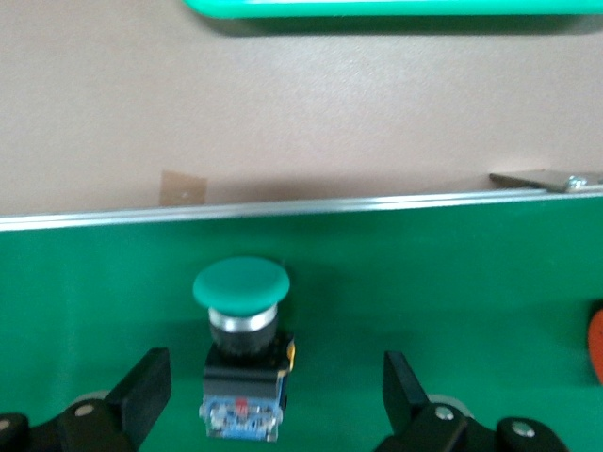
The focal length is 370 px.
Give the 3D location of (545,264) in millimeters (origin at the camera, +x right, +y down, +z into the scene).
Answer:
(105, 16, 157)

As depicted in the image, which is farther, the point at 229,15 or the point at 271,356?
the point at 229,15

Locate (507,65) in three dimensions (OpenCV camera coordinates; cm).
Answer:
(11.4, -9.1, 20.3)

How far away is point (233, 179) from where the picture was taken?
22.6 centimetres

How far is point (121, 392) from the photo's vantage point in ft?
0.380

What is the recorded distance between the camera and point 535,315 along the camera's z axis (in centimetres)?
16.4

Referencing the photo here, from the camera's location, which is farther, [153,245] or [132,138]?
[132,138]

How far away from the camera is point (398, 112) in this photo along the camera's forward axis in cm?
21.2

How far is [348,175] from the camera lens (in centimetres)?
22.2

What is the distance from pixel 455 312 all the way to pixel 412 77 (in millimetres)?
131

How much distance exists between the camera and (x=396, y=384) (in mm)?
127

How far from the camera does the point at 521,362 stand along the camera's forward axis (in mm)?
169

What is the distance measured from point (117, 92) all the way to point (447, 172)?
204mm

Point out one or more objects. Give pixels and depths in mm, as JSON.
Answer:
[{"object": "green button", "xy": [242, 349], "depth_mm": 151}]

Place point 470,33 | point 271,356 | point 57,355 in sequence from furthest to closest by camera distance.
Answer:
1. point 470,33
2. point 57,355
3. point 271,356

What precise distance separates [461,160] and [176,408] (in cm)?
20.9

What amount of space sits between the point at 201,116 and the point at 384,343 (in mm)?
164

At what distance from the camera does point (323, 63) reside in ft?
0.680
